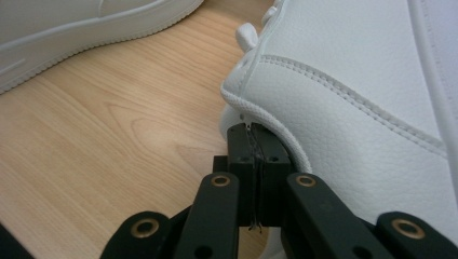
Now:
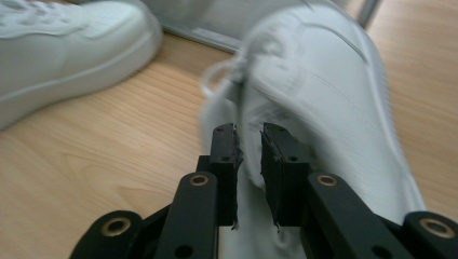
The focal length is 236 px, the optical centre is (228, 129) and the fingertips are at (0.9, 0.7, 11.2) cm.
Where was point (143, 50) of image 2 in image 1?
out of view
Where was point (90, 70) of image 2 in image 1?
[137, 9]
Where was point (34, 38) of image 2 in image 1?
out of view
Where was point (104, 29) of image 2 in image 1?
out of view
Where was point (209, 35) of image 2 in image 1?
out of view
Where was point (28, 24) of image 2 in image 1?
out of view
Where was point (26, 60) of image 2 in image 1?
out of view
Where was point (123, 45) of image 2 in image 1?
out of view
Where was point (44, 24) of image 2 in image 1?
out of view
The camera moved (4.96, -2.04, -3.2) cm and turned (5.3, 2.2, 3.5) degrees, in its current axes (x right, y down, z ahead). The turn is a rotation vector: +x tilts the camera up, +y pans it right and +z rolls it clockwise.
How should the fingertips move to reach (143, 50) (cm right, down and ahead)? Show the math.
Match in image 1: out of view, so can't triangulate
Depth by eye ≈ 26.9 cm
Right of the camera = (x − centre x) × depth ÷ focal length = (143 − 228) × 26.9 ÷ 236 = -9.7 cm
Down from the camera = (y − centre y) × depth ÷ focal length = (50 − 129) × 26.9 ÷ 236 = -9.0 cm
From the fingertips = (right, down, depth) − fingertips = (-9.7, -9.0, 26.9) − (0.9, 0.7, 11.2) = (-10.6, -9.7, 15.7) cm
Between the fingers? no
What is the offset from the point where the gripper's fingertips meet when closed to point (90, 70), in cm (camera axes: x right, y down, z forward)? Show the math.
Match in image 1: (137, 9)
Lens distortion: small
Corrected for the turn = (137, 9) rotated by (-5.3, -2.2, -3.5) degrees = (124, 39)
Disparity in x = 124 − 90 = 34 px
Pixels from centre = 124 − 228 = -104 px
Depth = (focal length × move right − pixels from centre × move ahead) ÷ disparity = (236 × 4.96 − (-104) × (-3.2)) ÷ 34 = (1170.56 − 332.8) ÷ 34 = 837.76 ÷ 34 = 24.6 cm
Right of the camera ≈ -14.6 cm
Down from the camera ≈ -6.2 cm
From the fingertips = (right, down, depth) − fingertips = (-14.6, -6.2, 24.6) − (0.9, 0.7, 11.2) = (-15.5, -6.9, 13.4) cm
Between the fingers? no
